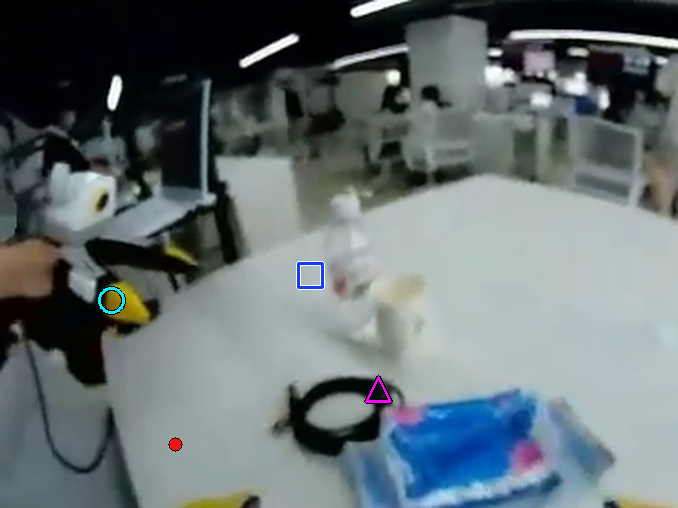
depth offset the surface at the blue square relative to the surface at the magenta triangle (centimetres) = 30.7
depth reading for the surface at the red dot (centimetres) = 37.2
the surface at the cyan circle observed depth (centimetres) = 31.7
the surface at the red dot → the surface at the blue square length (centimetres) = 38.7
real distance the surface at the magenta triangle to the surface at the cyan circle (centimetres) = 28.4
